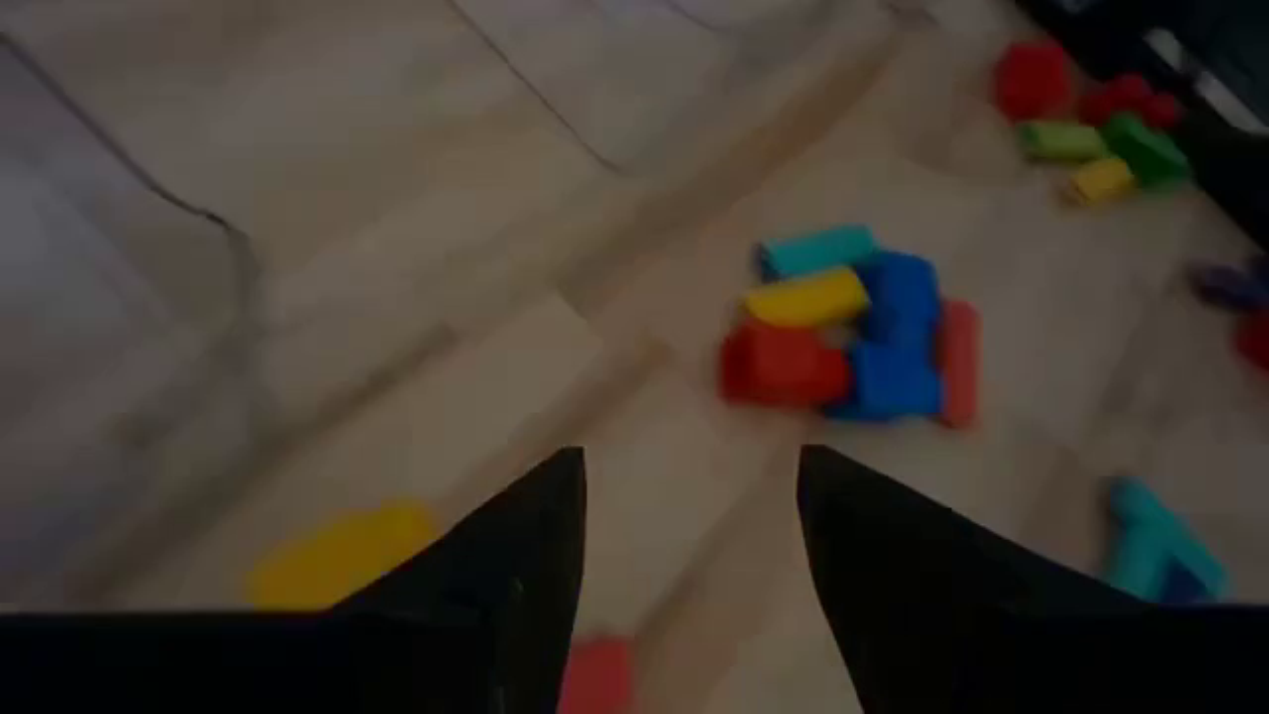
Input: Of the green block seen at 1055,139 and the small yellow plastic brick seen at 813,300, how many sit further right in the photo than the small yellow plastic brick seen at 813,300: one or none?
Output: One.
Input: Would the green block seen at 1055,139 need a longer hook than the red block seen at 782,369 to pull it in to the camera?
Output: Yes.
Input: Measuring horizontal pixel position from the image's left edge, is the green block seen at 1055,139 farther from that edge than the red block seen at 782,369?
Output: Yes.
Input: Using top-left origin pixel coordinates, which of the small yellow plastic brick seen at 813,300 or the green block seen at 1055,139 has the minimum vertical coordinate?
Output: The green block.
